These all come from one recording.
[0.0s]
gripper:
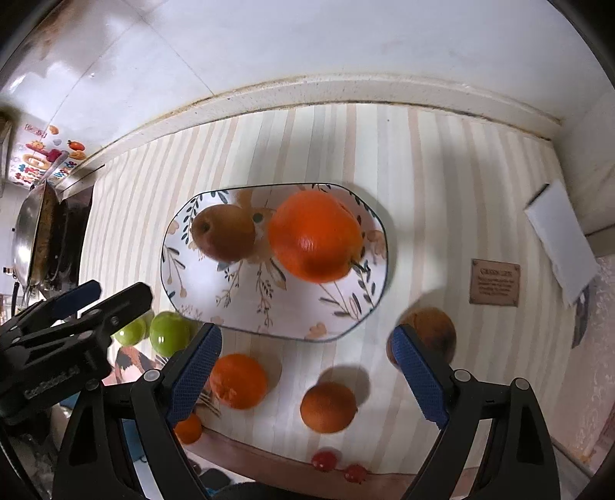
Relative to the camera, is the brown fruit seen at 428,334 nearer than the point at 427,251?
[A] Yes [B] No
A
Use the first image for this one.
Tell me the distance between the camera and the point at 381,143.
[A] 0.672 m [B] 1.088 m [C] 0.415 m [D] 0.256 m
D
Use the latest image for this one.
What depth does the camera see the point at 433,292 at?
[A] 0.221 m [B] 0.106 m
A
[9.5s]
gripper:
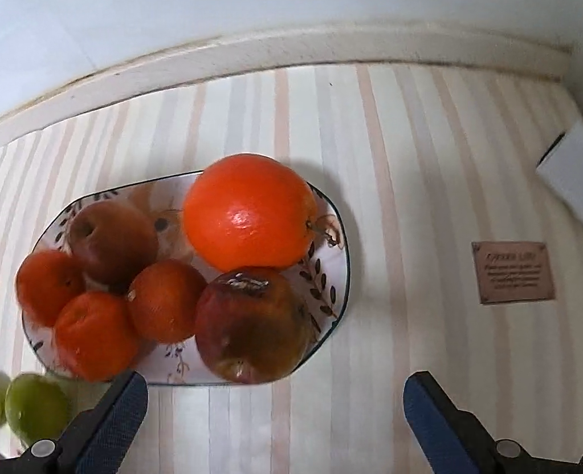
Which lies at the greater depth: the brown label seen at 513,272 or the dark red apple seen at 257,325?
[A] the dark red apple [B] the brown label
B
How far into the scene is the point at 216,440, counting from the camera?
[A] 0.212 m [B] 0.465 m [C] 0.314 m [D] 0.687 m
A
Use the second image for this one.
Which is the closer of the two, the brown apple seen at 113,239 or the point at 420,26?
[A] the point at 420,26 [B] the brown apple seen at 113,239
B
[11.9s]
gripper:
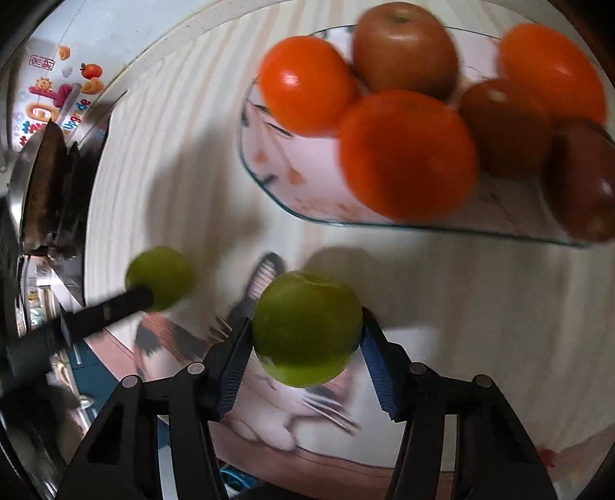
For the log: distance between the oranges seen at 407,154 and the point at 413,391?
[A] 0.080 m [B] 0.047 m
A
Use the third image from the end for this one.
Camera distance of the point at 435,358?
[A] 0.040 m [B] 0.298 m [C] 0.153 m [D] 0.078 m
D
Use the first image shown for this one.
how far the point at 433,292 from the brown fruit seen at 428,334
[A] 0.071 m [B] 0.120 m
A
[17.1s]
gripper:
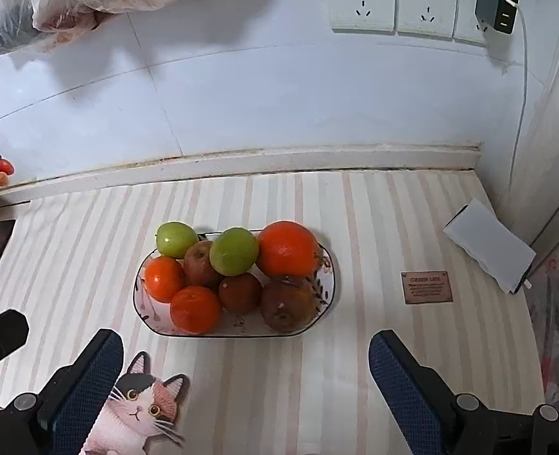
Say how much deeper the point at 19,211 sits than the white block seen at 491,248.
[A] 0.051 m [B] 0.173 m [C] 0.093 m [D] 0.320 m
B
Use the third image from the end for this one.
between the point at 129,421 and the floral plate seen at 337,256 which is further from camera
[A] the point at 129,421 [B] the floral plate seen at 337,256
B
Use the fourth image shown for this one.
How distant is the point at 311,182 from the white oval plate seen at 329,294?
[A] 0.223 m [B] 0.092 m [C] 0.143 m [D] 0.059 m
A
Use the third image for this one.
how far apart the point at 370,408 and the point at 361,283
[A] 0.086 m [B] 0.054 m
A
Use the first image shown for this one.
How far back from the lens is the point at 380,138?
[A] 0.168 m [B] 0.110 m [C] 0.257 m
C
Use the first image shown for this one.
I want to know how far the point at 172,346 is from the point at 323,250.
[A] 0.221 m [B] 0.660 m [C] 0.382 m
A
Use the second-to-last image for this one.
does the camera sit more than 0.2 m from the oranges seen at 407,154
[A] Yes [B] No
B
